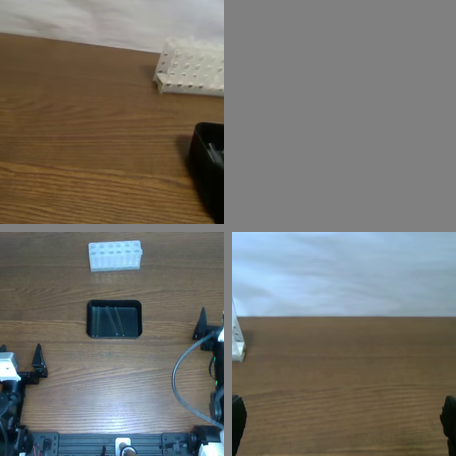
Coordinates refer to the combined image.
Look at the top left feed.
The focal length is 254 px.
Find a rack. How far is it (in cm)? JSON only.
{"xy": [208, 70], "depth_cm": 46.5}
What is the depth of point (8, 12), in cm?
60.1
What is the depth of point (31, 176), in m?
0.29
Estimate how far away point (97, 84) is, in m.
0.48
